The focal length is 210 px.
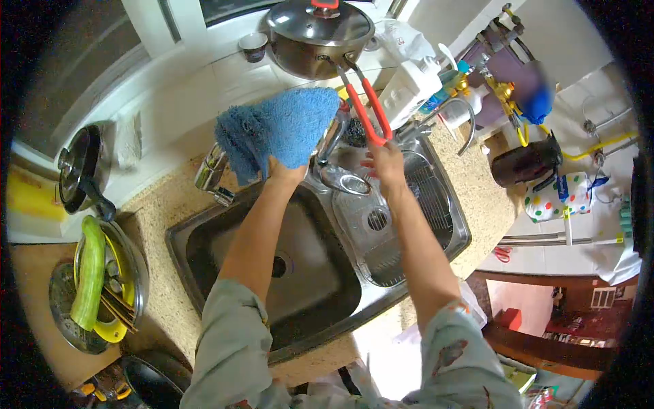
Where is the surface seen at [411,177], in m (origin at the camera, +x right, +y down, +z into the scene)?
(0.258, -0.085, 0.606)

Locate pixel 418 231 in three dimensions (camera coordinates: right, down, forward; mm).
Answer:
(146, 42, 316)

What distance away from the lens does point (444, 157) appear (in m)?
0.548

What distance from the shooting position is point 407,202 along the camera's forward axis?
0.329 metres

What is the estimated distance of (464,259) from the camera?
0.508m

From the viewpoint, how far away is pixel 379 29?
0.374 metres

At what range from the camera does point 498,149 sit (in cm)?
57.6

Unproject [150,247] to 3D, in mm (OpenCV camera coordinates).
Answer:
(-432, 103, 372)

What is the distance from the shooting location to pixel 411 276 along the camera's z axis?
1.026 ft

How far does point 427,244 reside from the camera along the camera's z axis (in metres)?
0.307

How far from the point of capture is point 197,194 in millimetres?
403

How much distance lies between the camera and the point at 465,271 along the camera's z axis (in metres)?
0.508
